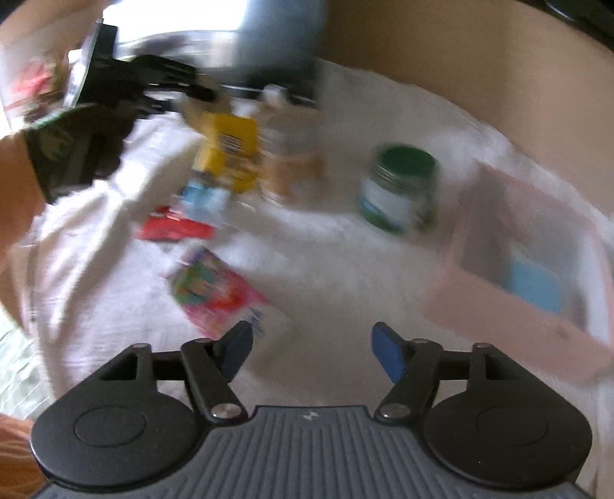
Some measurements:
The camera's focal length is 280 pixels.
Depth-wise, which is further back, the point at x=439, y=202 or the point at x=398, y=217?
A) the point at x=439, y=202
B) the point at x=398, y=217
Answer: A
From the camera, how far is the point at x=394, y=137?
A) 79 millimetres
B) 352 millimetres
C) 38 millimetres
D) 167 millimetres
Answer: B
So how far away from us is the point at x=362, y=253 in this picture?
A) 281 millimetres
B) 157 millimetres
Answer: A
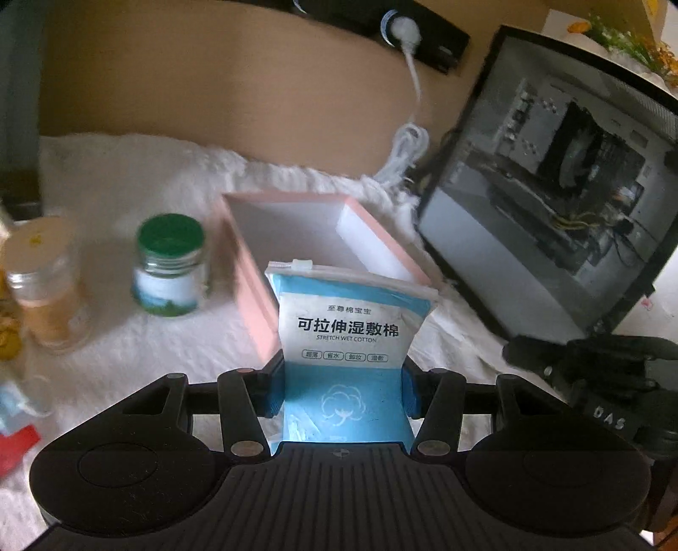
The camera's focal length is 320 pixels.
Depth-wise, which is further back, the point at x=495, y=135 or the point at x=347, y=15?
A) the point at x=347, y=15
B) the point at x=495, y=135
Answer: B
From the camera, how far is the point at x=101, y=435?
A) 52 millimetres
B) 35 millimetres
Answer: A
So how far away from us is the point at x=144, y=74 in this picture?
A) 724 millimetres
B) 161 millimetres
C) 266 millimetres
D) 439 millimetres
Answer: C
